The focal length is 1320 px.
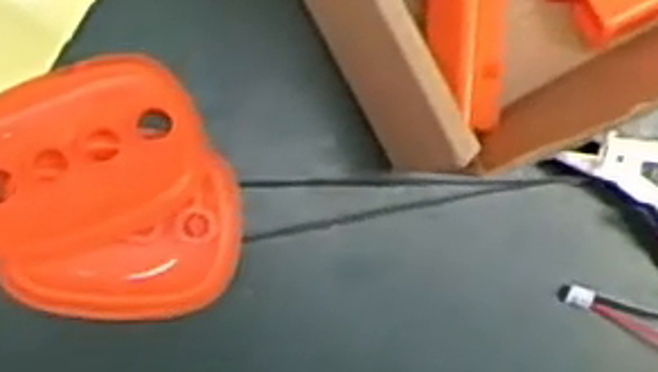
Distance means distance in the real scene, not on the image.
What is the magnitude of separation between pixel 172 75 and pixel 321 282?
0.223 ft

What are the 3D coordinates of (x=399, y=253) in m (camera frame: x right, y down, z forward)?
(0.019, 0.018, 0.358)

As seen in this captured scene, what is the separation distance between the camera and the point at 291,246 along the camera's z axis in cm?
35.5

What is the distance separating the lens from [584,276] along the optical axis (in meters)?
0.37

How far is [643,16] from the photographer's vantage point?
352mm

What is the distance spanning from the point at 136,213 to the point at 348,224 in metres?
0.06

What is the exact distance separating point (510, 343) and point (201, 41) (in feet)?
0.39

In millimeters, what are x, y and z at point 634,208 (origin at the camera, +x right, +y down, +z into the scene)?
(85, 6, 365)

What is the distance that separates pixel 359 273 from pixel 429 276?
0.02 m

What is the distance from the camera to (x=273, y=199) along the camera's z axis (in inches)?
13.93

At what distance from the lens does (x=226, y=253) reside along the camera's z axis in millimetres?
344

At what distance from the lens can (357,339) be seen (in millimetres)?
355

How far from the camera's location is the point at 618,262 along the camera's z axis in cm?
36.9

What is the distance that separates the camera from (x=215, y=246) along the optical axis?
34.3cm

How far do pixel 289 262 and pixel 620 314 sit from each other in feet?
0.31

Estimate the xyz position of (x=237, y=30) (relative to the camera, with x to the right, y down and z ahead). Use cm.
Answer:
(-2.5, -4.2, 35.5)

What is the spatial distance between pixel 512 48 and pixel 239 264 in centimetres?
9.6

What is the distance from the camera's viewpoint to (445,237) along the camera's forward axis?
0.36 metres
